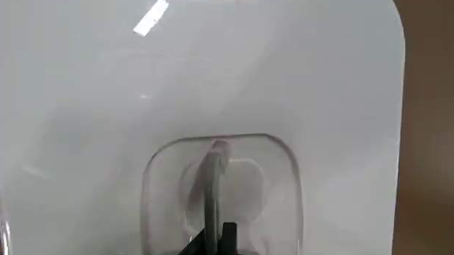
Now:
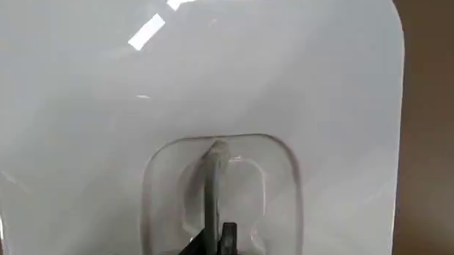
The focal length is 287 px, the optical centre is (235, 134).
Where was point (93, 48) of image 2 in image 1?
out of view
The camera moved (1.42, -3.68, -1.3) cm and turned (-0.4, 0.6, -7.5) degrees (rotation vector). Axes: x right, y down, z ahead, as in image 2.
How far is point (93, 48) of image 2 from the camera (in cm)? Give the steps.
Match in image 1: out of view, so can't triangulate
Estimated depth ≈ 15.7 cm
